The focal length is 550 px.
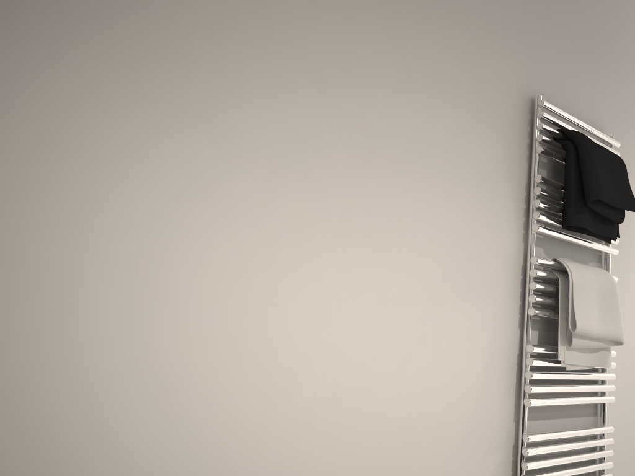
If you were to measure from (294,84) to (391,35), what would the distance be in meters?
0.32

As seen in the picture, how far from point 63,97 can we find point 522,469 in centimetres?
137

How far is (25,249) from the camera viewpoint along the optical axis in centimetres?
77

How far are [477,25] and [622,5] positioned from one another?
918 millimetres

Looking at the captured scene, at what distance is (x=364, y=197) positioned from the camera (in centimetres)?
117

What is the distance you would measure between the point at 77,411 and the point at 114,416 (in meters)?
0.06

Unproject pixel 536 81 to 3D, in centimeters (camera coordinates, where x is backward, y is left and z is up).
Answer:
(-162, -64, 41)

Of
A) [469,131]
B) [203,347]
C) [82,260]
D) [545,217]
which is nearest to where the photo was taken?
[82,260]

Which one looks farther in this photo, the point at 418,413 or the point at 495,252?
the point at 495,252

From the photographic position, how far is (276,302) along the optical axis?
1.02 m

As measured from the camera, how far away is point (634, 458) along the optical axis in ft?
6.09

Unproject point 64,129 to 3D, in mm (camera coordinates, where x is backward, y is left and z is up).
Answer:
(-813, 375, 133)

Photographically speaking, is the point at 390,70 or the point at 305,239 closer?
the point at 305,239

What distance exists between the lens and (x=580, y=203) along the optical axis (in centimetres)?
154

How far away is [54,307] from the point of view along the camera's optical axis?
79cm

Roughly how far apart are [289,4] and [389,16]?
28cm

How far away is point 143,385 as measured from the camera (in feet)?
2.83

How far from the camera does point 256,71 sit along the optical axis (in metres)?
1.02

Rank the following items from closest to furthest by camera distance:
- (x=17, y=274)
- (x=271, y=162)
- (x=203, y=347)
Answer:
(x=17, y=274) → (x=203, y=347) → (x=271, y=162)

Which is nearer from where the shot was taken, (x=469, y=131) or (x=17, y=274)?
(x=17, y=274)

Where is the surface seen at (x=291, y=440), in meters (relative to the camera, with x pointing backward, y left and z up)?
(-1.02, 0.05, -0.41)

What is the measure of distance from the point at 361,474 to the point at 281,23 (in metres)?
0.92

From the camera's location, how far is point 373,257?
3.87 feet
